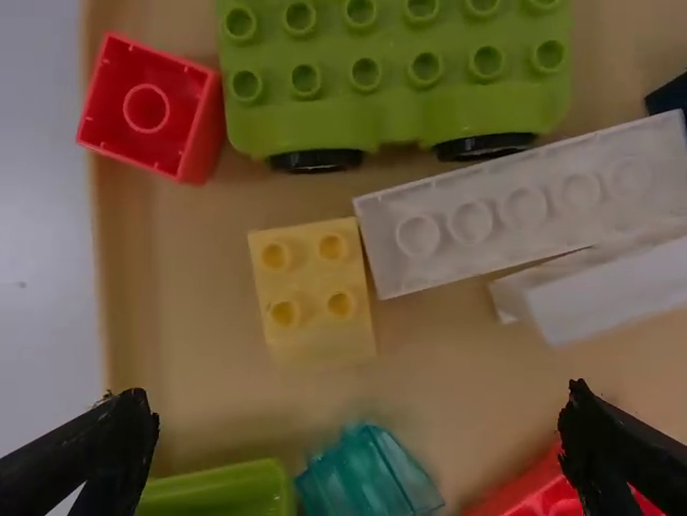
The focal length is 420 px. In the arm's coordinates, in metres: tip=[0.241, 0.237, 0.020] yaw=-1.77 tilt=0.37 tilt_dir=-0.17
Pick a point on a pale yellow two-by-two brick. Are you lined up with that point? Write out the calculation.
Pale yellow two-by-two brick: at (313, 289)
Going straight down, the gripper lands at: (355, 365)
Offset right in the picture ≈ -0.012 m
Offset up in the picture ≈ 0.024 m
Picture right, in the arm's axes = (cos(yaw), sin(yaw)) = (cos(-1.77), sin(-1.77)) = (-0.198, -0.980)
Picture up, in the arm's axes = (-sin(yaw), cos(yaw)) = (0.980, -0.198)
Move = offset right · picture right + offset up · picture up = -0.012 · (-0.198, -0.980) + 0.024 · (0.980, -0.198) = (0.026, 0.007) m
Target = tip + move = (0.241, 0.237) + (0.026, 0.007) = (0.267, 0.244) m
Length of the move = √(0.026² + 0.007²) = 0.027 m
Lined up (within 0.02 m)? 0.027 ≥ 0.02, so no
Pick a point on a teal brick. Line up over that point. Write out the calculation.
Teal brick: at (371, 473)
Going straight down, the gripper lands at: (355, 365)
Offset right in the picture ≈ 0.005 m
Offset up in the picture ≈ -0.041 m
Picture right, in the arm's axes = (cos(yaw), sin(yaw)) = (cos(-1.77), sin(-1.77)) = (-0.198, -0.980)
Picture up, in the arm's axes = (-sin(yaw), cos(yaw)) = (0.980, -0.198)
Move = offset right · picture right + offset up · picture up = 0.005 · (-0.198, -0.980) + (-0.041) · (0.980, -0.198) = (-0.041, 0.003) m
Target = tip + move = (0.241, 0.237) + (-0.041, 0.003) = (0.200, 0.240) m
Length of the move = √((-0.041)² + 0.003²) = 0.041 m
Lined up already (within 0.02 m)? 0.041 ≥ 0.02, so no
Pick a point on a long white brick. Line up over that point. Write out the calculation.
Long white brick: at (514, 203)
Going straight down, the gripper lands at: (355, 365)
Offset right in the picture ≈ 0.048 m
Offset up in the picture ≈ 0.049 m
Picture right, in the arm's axes = (cos(yaw), sin(yaw)) = (cos(-1.77), sin(-1.77)) = (-0.198, -0.980)
Picture up, in the arm's axes = (-sin(yaw), cos(yaw)) = (0.980, -0.198)
Move = offset right · picture right + offset up · picture up = 0.048 · (-0.198, -0.980) + 0.049 · (0.980, -0.198) = (0.039, -0.057) m
Target = tip + move = (0.241, 0.237) + (0.039, -0.057) = (0.280, 0.180) m
Length of the move = √(0.039² + (-0.057)²) = 0.069 m
Lined up already (within 0.02 m)? 0.069 ≥ 0.02, so no
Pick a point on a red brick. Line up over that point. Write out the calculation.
Red brick: at (150, 109)
Going straight down, the gripper lands at: (355, 365)
Offset right in the picture ≈ -0.062 m
Offset up in the picture ≈ 0.077 m
Picture right, in the arm's axes = (cos(yaw), sin(yaw)) = (cos(-1.77), sin(-1.77)) = (-0.198, -0.980)
Picture up, in the arm's axes = (-sin(yaw), cos(yaw)) = (0.980, -0.198)
Move = offset right · picture right + offset up · picture up = -0.062 · (-0.198, -0.980) + 0.077 · (0.980, -0.198) = (0.088, 0.046) m
Target = tip + move = (0.241, 0.237) + (0.088, 0.046) = (0.329, 0.283) m
Length of the move = √(0.088² + 0.046²) = 0.099 m
Lined up already (within 0.02 m)? 0.099 ≥ 0.02, so no
